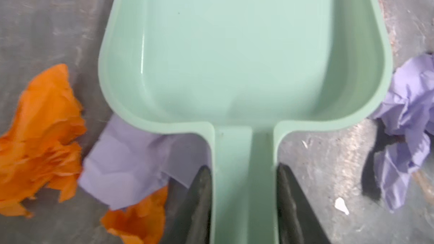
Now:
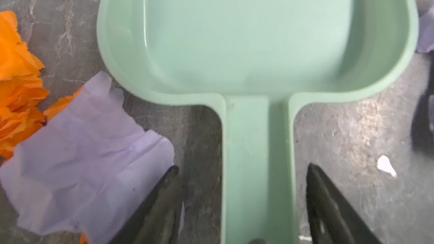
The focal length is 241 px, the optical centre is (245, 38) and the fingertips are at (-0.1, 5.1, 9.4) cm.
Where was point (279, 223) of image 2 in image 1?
out of view
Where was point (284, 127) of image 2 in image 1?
[267, 156]
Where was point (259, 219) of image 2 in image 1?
[242, 241]
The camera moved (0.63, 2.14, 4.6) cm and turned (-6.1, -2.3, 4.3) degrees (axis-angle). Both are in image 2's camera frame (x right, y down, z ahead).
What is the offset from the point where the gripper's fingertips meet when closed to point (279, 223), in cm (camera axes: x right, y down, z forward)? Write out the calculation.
In image 1: out of view, so can't triangulate
Depth by eye ~ 8.3 cm
Right of the camera ~ 1.2 cm
Down from the camera ~ 6.0 cm
Offset = (right, down, depth) - fingertips = (1.2, 6.0, 8.3) - (-0.1, 5.1, 9.4) = (1.3, 0.9, -1.1) cm
Between the fingers? yes
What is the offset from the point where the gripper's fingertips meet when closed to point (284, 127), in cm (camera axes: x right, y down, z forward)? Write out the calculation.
In image 1: (267, 156)
Lens distortion: small, but non-square pixels can throw off triangulation
Depth by eye ~ 9.2 cm
Right of the camera ~ 1.5 cm
Down from the camera ~ 3.2 cm
Offset = (right, down, depth) - fingertips = (1.5, 3.2, 9.2) - (-0.1, 5.1, 9.4) = (1.6, -1.9, -0.2) cm
Between the fingers? no
